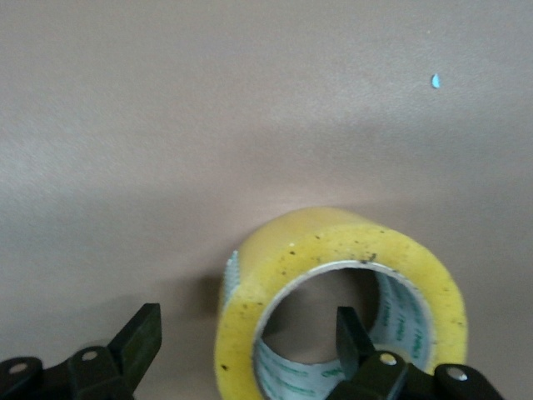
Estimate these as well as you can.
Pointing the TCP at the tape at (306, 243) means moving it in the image up.
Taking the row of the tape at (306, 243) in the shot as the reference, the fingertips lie below it.
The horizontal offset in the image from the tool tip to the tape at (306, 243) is 2.4 cm right.
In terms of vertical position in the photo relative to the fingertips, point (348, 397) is further down.
